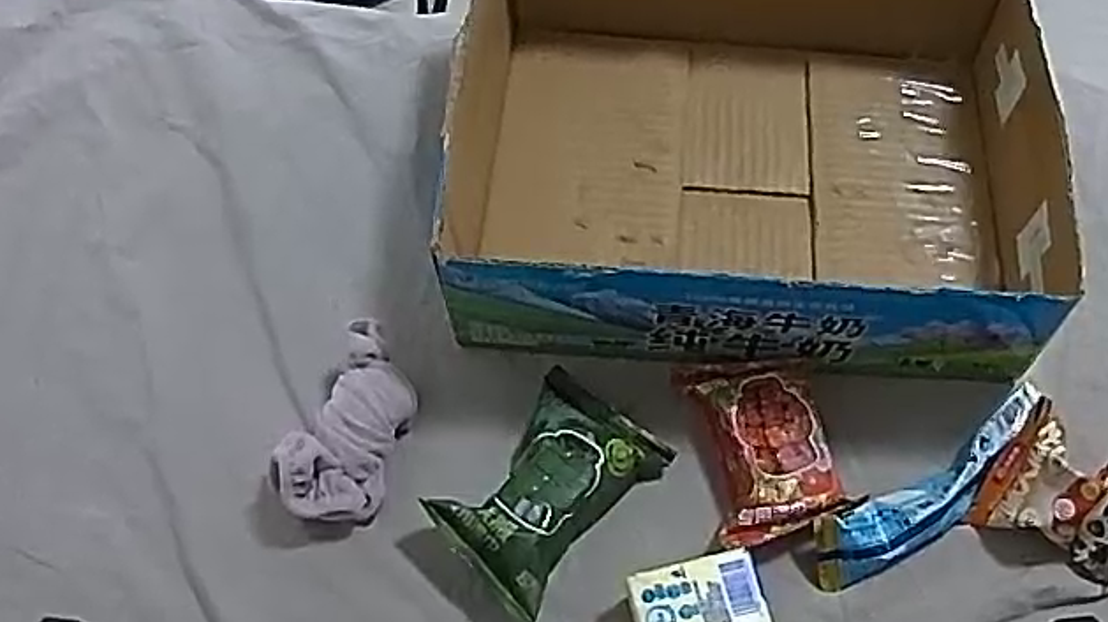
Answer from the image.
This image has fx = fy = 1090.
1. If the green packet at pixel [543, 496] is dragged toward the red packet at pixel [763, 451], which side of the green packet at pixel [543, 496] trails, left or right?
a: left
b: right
a
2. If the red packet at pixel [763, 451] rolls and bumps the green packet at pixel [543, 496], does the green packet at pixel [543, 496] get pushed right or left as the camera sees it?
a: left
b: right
a
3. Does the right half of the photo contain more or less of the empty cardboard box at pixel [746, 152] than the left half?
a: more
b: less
a
